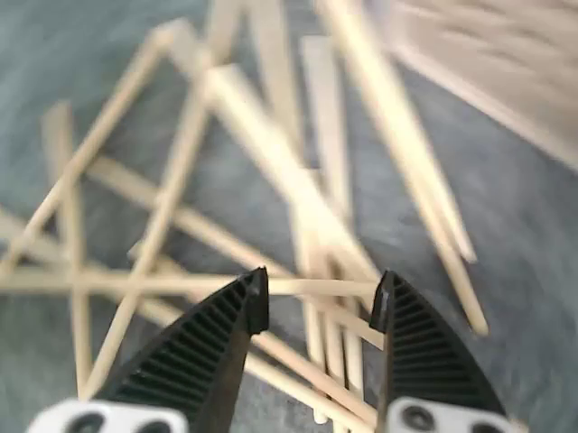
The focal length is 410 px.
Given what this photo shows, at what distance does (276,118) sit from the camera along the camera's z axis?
16.4 cm

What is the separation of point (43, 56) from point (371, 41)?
0.449 ft

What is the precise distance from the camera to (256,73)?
16.7cm

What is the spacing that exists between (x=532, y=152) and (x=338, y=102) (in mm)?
78

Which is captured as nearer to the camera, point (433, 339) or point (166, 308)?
point (433, 339)

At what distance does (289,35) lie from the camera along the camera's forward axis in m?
0.165

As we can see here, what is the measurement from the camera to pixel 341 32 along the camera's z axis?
16.2 centimetres

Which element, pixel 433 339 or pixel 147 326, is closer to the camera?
pixel 433 339

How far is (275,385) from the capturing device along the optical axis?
16.2 cm

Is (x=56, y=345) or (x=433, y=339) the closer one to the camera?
(x=433, y=339)

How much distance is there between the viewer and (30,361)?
0.564 ft

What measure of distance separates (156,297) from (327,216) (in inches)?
3.03

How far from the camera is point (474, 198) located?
0.160m

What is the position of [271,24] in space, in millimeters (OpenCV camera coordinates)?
(-11, -77, 164)

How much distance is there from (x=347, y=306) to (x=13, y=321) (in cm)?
14.1

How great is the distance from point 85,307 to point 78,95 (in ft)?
0.289

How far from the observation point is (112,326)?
6.16 inches

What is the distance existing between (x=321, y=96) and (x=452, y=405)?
0.399 ft

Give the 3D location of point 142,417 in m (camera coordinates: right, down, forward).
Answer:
(-0.028, 0.036, 0.074)

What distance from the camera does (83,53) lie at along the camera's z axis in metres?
0.171

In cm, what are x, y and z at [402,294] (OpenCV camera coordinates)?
(3.0, 2.3, 11.9)
